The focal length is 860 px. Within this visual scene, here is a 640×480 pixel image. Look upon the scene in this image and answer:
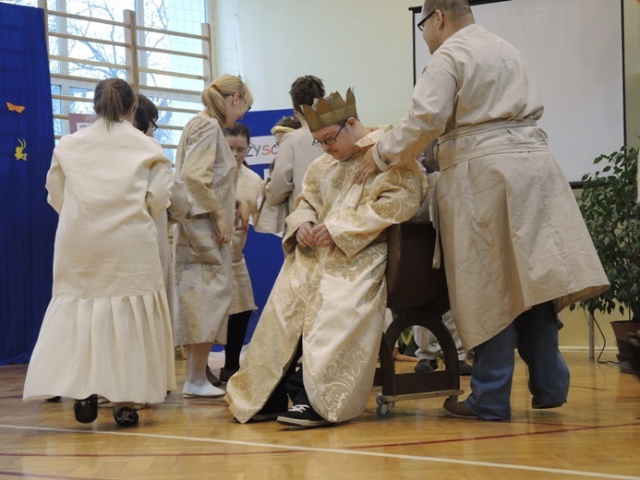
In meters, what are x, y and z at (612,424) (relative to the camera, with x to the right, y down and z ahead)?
(0.96, 0.60, 2.79)

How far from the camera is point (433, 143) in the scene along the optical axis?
411 cm

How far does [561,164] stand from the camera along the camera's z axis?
5805 millimetres

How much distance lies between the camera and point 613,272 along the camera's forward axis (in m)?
4.89

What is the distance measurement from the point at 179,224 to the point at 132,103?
765 mm

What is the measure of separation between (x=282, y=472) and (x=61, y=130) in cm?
529

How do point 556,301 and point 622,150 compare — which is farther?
point 622,150

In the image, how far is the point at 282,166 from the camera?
4434mm

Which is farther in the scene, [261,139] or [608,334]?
[261,139]

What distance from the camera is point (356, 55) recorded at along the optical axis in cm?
704

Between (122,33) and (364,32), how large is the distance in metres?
2.04

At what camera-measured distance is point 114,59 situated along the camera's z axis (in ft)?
23.3

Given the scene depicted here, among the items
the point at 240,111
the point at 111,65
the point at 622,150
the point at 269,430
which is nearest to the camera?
the point at 269,430

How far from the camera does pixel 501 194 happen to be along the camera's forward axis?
288 centimetres

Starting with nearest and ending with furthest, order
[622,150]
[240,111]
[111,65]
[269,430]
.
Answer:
[269,430] → [240,111] → [622,150] → [111,65]

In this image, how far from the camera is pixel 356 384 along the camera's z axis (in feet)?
9.41

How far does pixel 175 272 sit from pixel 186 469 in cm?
175

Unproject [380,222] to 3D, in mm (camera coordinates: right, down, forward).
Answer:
(212, -59, 2979)

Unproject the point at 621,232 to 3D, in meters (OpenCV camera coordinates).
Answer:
(1.92, -0.05, 5.46)

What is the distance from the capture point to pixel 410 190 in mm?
3045

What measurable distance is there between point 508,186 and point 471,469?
110cm

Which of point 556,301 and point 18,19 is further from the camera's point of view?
point 18,19

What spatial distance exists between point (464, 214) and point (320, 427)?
0.87 metres
